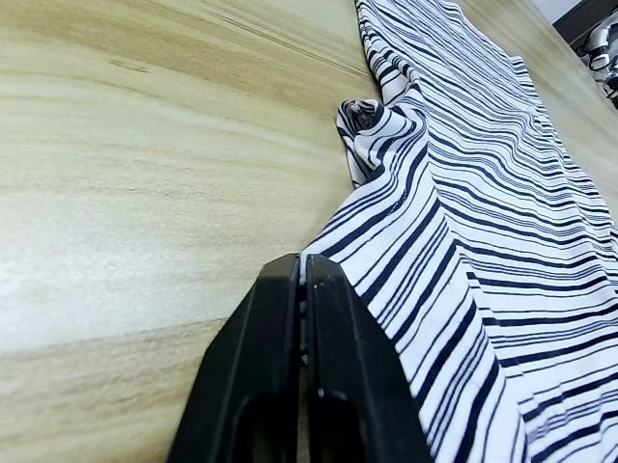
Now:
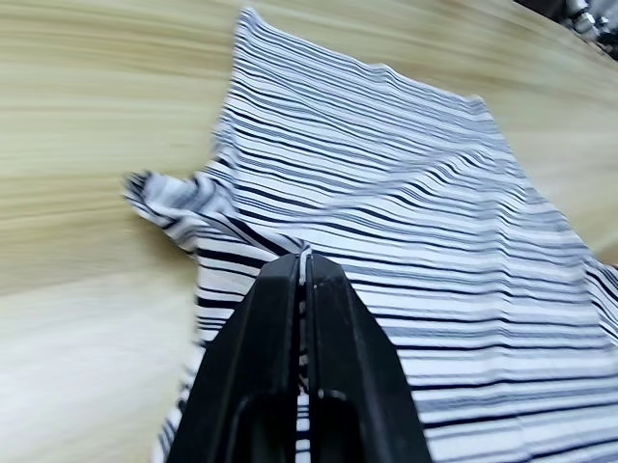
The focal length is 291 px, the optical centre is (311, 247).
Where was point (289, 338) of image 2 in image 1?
on the gripper
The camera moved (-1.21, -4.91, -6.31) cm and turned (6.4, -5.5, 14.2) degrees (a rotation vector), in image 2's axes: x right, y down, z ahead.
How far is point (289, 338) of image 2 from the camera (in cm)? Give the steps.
In image 1: it moves with the camera, so can't triangulate
Depth by eye ~ 6.1 cm
